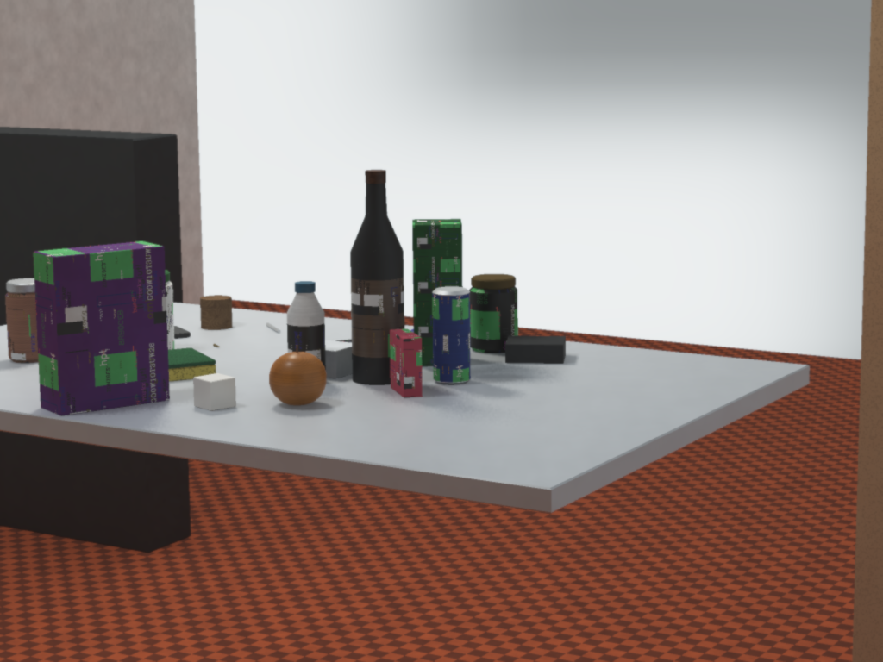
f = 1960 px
From the camera, how far is the cylinder near [216, 312]? Answer in metres.
=> 3.22
What's the distance between the block near [215, 391] and the bottle near [375, 286]? Answer in metres.
=> 0.29
How far does the spot at pixel [103, 302] lie from the point of view of this shot? Answer in metres.
=> 2.62
Tell me the distance between the camera and the bottle near [375, 286]. Answer in metres.
=> 2.76
camera to the box near [101, 327] distance pls
Answer in metres.
=> 2.62
